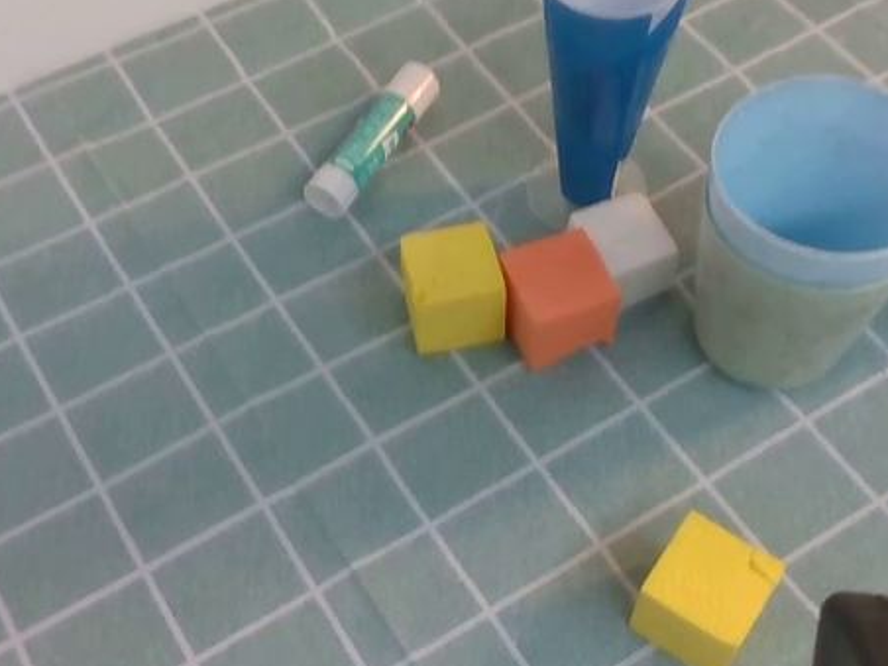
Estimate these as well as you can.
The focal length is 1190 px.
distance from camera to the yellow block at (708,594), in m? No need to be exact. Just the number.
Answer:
0.38
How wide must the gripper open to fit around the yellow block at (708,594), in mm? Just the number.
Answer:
35
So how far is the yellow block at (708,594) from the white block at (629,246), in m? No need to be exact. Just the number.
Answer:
0.15
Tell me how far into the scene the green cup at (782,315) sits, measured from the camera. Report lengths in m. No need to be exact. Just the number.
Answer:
0.41
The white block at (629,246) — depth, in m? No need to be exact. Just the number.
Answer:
0.46
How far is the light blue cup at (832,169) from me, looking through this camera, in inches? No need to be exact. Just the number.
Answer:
17
